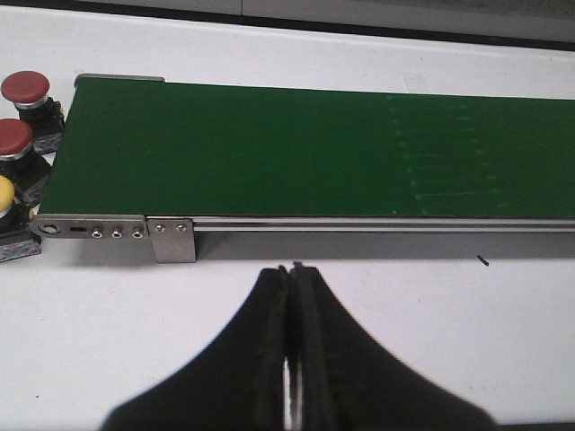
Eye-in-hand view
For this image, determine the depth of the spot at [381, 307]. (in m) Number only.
0.383
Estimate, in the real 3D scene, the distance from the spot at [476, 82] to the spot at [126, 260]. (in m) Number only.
0.485
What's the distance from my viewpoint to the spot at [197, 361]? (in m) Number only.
0.074
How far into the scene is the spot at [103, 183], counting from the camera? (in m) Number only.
0.340
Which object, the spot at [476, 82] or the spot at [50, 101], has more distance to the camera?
spot at [476, 82]
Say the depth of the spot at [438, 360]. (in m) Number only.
0.362
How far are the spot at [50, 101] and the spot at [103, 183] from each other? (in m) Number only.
0.128
